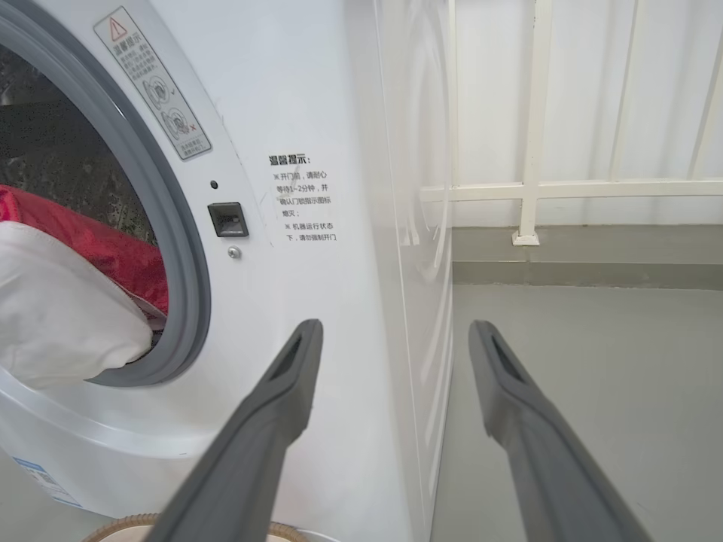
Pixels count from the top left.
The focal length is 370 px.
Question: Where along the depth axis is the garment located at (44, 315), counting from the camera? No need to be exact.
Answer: Roughly 29 centimeters.

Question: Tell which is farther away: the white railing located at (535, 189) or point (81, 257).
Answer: I'd go with the white railing located at (535, 189).

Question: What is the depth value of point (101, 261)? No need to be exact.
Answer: The depth is 35 centimeters.

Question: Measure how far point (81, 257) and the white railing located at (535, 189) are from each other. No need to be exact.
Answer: They're about 106 centimeters apart.

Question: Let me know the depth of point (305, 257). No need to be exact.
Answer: Depth: 21 centimeters.

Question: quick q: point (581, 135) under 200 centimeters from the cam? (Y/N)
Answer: Y.

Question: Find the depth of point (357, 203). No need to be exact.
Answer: The camera is 19 centimeters from point (357, 203).

